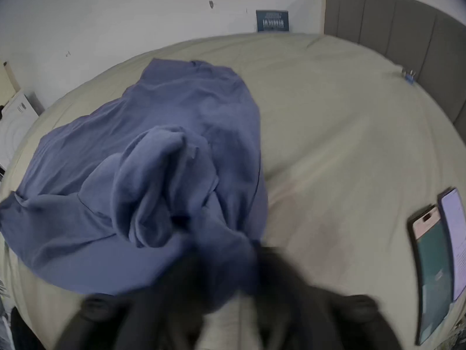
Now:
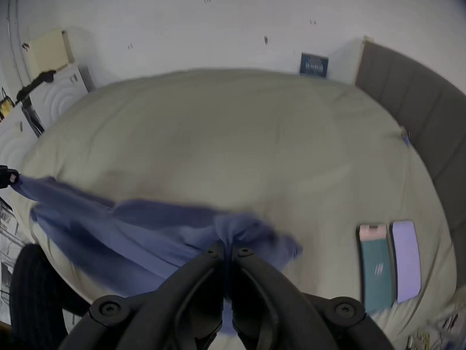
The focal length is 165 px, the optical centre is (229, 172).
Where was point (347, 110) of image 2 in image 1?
[330, 52]
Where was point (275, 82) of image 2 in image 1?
[229, 41]
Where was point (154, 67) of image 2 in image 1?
[96, 68]
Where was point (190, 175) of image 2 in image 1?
hidden
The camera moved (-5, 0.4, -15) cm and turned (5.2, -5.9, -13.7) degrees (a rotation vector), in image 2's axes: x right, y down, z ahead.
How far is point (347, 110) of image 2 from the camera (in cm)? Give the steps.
Same point in image 1: (330, 52)
Lens distortion: too large to triangulate
Estimated depth ≈ 44.0 cm
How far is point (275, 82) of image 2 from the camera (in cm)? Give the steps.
Same point in image 1: (229, 41)
Lens distortion: too large to triangulate
Estimated depth ≈ 62.3 cm
